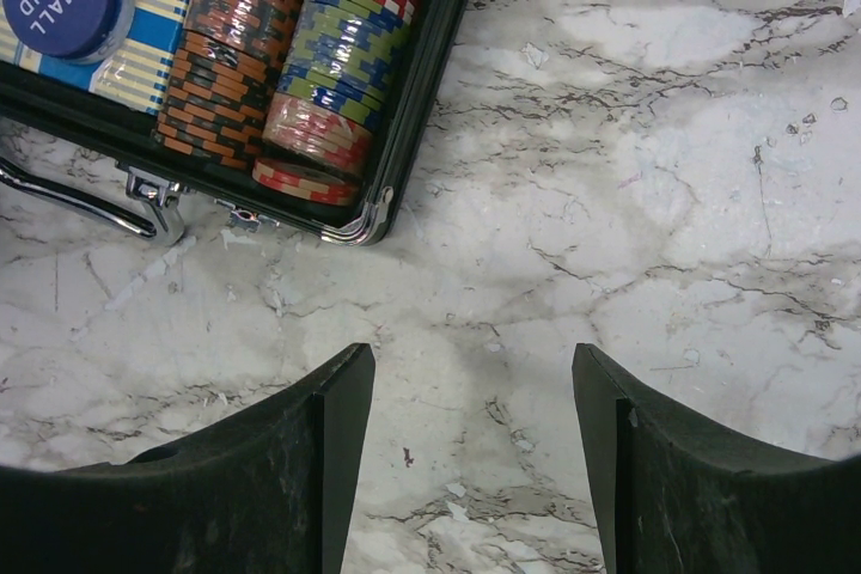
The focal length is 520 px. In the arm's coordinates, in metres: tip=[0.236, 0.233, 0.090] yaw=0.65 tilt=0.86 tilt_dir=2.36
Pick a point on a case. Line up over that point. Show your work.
Case: pixel (30, 98)
Where the gripper would land: (510, 330)
Error right in the image ≈ -0.183 m
Error up in the image ≈ 0.095 m
Image right, in the arm's axes = (cos(yaw), sin(yaw)) = (cos(0.65), sin(0.65)) = (0.796, 0.605)
Image up, in the arm's axes = (-sin(yaw), cos(yaw)) = (-0.605, 0.796)
Move = error right · image right + error up · image up = -0.183 · (0.796, 0.605) + 0.095 · (-0.605, 0.796) = (-0.203, -0.035) m
Goal = tip + move = (0.236, 0.233) + (-0.203, -0.035) = (0.033, 0.198) m
Length of the move = √((-0.203)² + (-0.035)²) = 0.206 m
Already lined up (within 0.02 m)? 0.206 ≥ 0.02, so no
